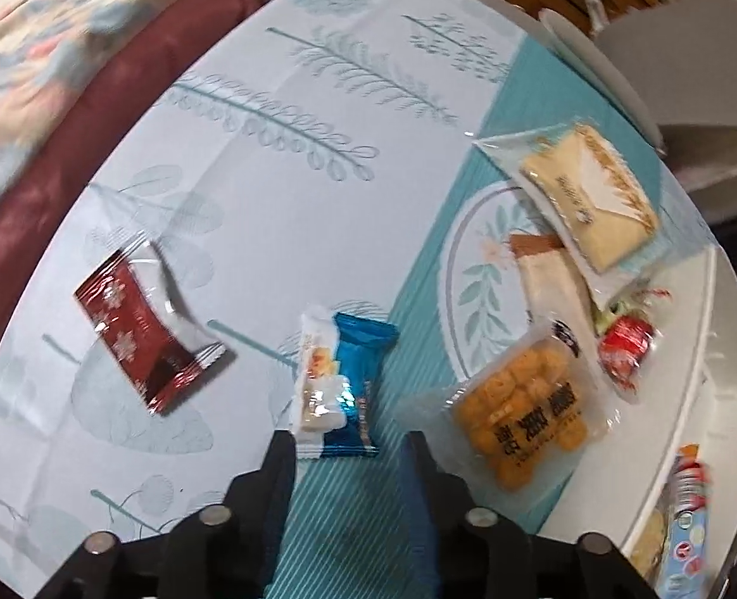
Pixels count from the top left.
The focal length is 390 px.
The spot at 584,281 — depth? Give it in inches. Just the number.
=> 10.4
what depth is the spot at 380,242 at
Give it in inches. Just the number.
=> 9.3
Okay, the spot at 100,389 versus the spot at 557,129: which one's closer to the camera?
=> spot at 100,389
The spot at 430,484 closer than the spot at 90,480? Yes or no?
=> Yes.
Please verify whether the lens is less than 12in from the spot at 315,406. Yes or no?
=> Yes.
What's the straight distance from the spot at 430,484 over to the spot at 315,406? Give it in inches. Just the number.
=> 4.2
